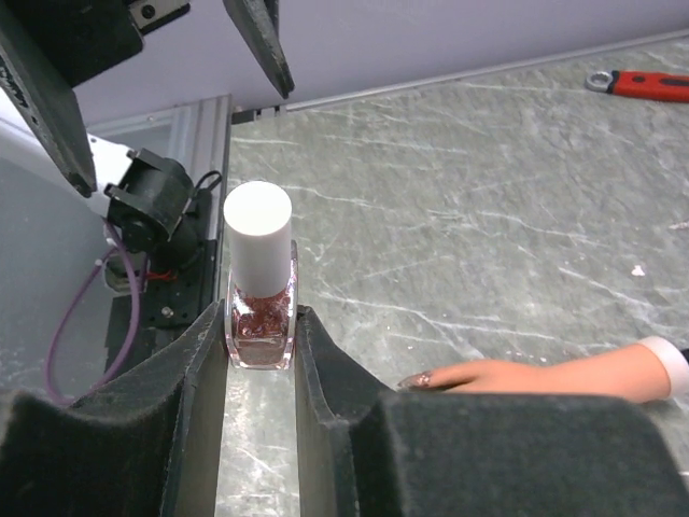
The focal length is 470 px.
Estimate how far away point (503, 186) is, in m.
0.54
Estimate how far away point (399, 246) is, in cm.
52.9
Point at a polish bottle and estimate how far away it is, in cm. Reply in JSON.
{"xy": [261, 298], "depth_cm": 12.7}
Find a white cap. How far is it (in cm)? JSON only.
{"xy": [257, 204], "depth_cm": 10.7}
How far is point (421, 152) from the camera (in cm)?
59.8
